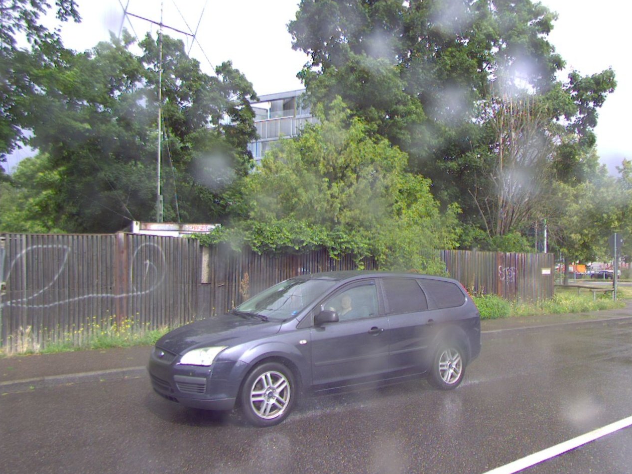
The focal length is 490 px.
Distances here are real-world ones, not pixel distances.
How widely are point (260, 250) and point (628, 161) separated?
107 ft

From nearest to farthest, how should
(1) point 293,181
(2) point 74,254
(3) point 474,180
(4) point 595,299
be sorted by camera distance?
(2) point 74,254
(1) point 293,181
(4) point 595,299
(3) point 474,180

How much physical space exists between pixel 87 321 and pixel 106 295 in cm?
57

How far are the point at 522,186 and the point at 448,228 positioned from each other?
3153 millimetres

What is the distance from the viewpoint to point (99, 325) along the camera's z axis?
30.1 feet

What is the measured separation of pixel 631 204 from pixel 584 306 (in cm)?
1915

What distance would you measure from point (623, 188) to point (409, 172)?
20.0 meters

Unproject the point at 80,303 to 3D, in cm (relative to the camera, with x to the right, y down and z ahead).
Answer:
(-433, 119, 910)

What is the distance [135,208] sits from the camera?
99.2ft

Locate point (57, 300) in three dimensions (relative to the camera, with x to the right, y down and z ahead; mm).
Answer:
(-4640, 1098, 8874)

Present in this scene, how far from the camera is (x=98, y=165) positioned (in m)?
26.0

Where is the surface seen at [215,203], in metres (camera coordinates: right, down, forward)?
(-6.56, -2.10, 32.59)

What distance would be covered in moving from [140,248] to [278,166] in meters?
6.92

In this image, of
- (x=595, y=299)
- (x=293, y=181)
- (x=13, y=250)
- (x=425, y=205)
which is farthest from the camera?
(x=595, y=299)

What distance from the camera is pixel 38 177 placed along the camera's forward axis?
4095cm

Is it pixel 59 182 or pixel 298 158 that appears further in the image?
pixel 59 182

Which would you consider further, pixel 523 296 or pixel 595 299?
pixel 595 299

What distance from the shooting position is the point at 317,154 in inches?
586

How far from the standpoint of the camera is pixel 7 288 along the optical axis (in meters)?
8.48

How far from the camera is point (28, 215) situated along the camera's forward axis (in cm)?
4461

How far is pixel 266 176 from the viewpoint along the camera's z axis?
18.9 metres

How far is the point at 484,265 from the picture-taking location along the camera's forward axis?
629 inches

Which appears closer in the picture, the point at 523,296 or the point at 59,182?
the point at 523,296
